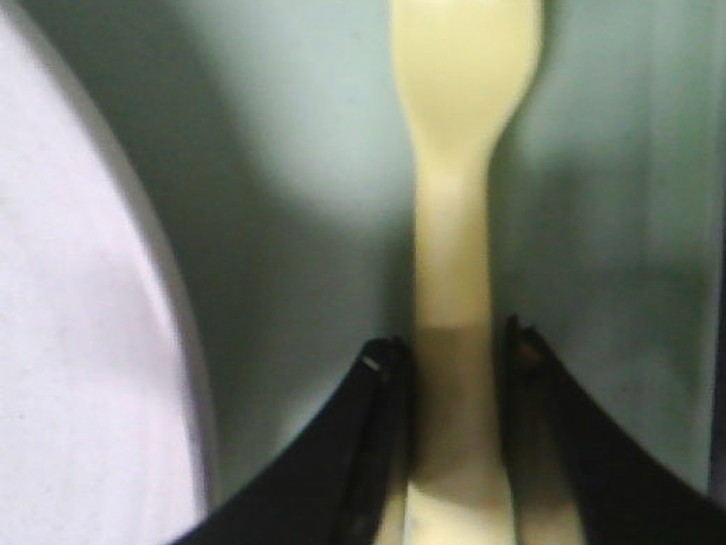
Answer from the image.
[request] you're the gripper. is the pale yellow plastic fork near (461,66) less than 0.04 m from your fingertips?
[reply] No.
